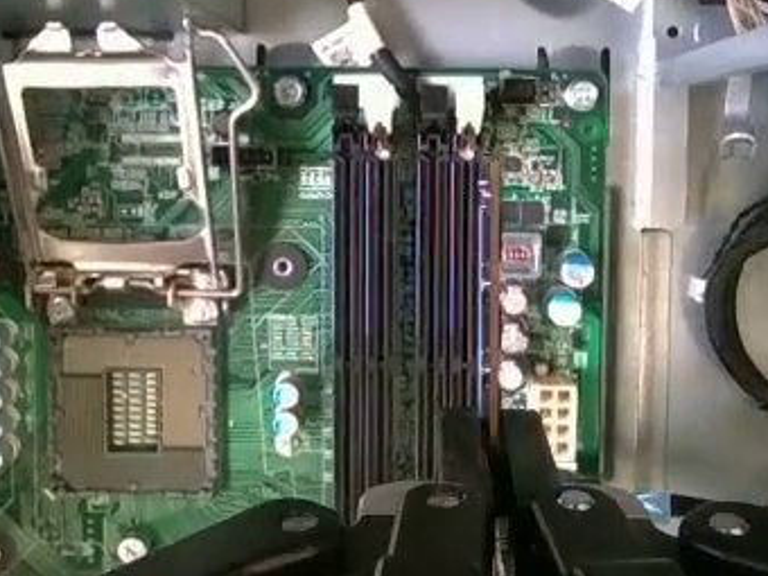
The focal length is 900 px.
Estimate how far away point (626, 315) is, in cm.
23.5
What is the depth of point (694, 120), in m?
0.234
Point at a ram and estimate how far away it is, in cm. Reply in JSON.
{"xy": [486, 342], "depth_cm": 21.9}
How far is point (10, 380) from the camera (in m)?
0.223
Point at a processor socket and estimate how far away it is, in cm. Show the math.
Pixel: (123, 412)
Opposite edges: (57, 411), (215, 411)
Size in pixels = 215 - 57 = 158 px
True size ≈ 4.0 cm
Distance from the camera = focal length · true size / size in pixels = 900 · 4.0 / 158 = 22.8 cm
